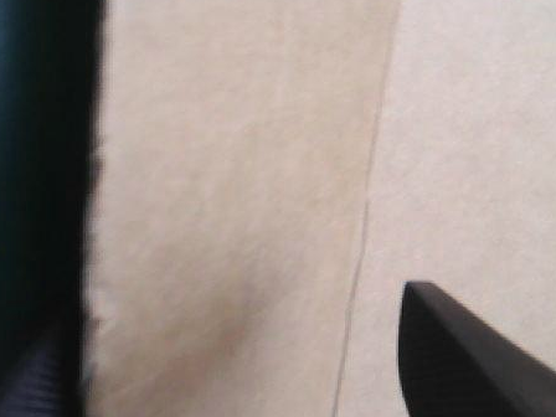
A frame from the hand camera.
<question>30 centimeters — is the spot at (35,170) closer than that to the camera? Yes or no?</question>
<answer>Yes.</answer>
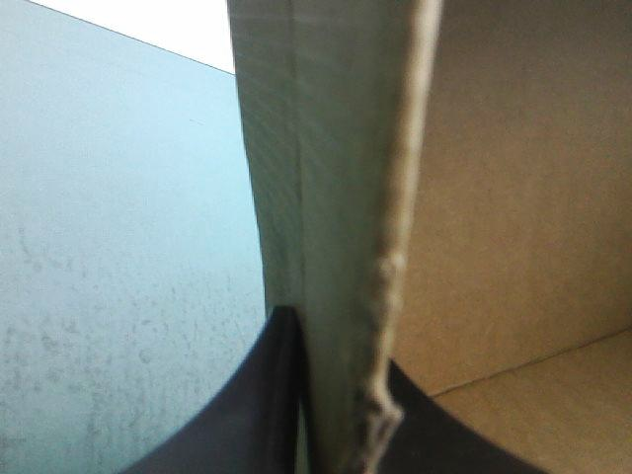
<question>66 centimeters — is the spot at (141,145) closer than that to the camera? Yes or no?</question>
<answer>Yes.</answer>
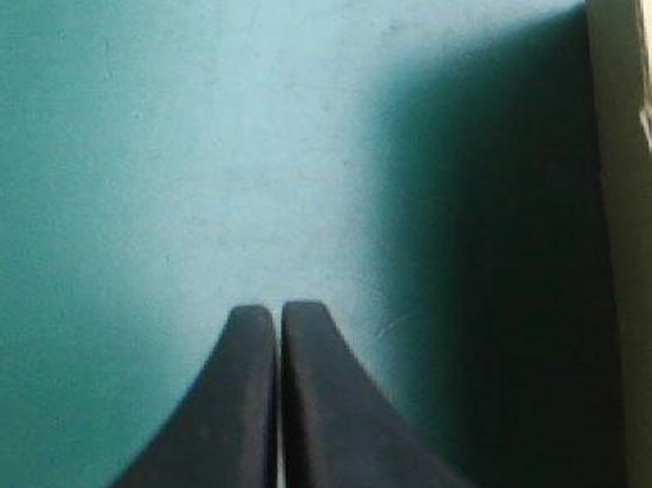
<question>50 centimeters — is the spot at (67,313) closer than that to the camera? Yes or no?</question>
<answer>Yes.</answer>
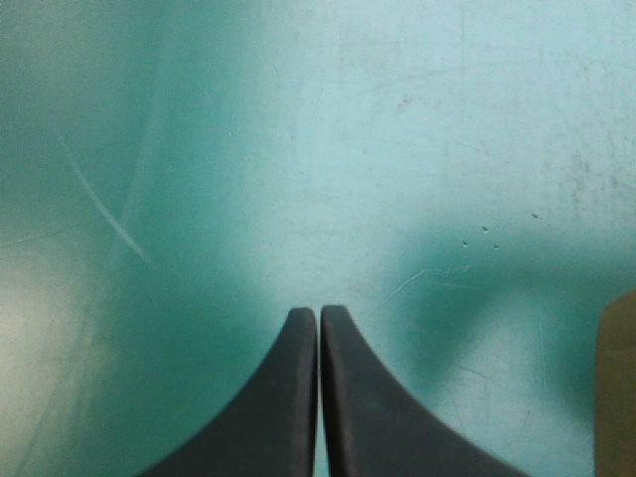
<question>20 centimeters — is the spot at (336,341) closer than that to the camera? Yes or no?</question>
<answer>Yes.</answer>
